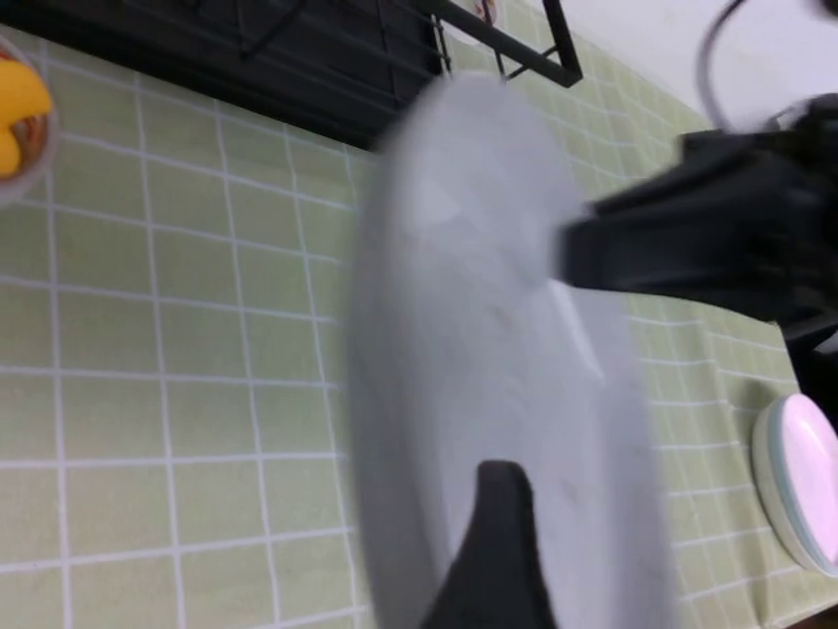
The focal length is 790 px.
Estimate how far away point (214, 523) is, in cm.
38.3
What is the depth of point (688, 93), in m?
1.02
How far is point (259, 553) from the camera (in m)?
0.39
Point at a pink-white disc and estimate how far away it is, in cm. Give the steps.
Pixel: (805, 478)
Edge pixels: (794, 395), (794, 560)
Span in pixels = 560 − 395 = 165 px
True span ≈ 18.0 cm
Distance = focal length × true span / span in pixels = 790 × 18.0 / 165 = 86.2 cm
